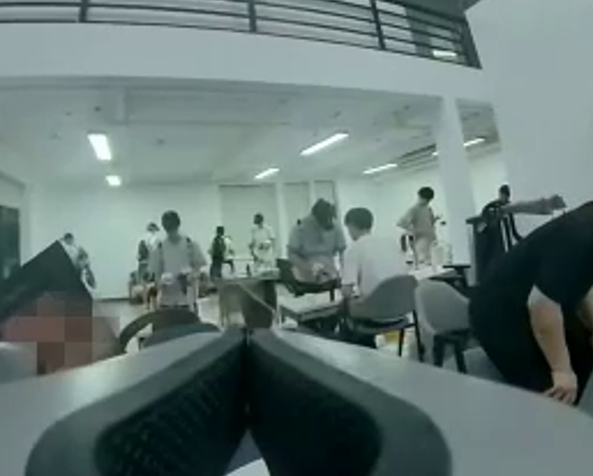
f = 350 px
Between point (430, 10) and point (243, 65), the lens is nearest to point (243, 65).
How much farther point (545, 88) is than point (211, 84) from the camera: 2.9 feet.
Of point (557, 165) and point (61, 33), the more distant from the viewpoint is point (557, 165).
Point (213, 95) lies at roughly 11.7 feet from the camera.
